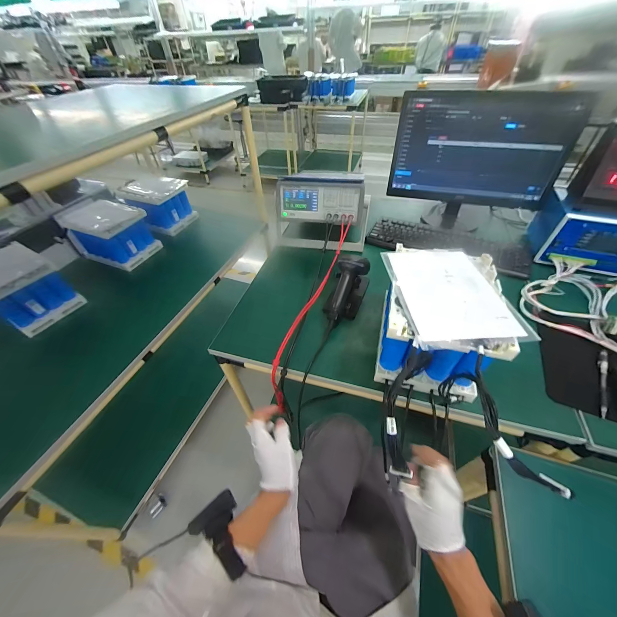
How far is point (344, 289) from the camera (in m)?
0.582
